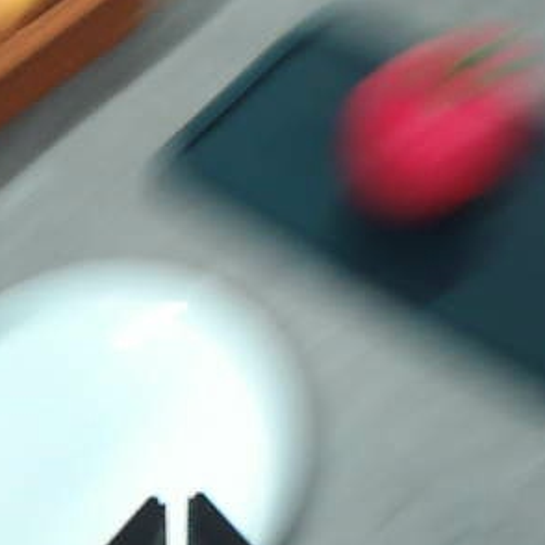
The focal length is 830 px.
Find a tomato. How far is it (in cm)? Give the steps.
Location: (440, 125)
Endpoints: (404, 55), (483, 193)
Size in pixels = sqrt((483 - 404)^2 + (193 - 55)^2) = 159 px
True size ≈ 7.7 cm
Depth = focal length * true size / size in pixels = 830 * 7.7 / 159 = 40.2 cm
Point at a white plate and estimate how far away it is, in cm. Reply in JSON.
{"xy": [106, 388], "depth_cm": 39.5}
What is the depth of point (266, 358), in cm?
40.0
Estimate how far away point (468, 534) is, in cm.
34.3
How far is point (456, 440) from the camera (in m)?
0.37
